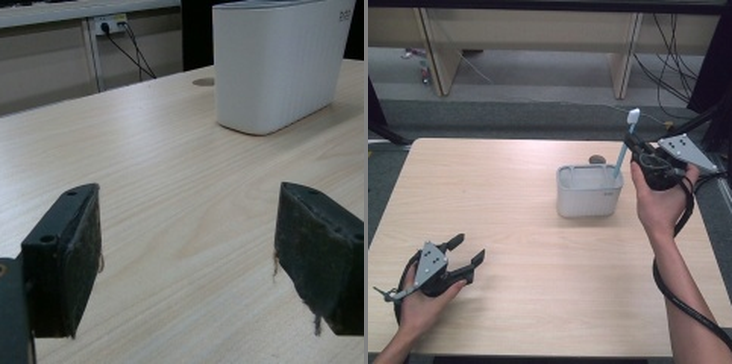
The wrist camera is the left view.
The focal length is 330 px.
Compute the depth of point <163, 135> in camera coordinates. 0.336 m
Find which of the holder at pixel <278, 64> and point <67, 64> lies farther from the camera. Point <67, 64>
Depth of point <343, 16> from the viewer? 0.321 m
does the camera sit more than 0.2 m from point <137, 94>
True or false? True
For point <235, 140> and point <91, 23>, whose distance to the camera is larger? Point <91, 23>
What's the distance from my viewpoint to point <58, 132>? 0.355 m
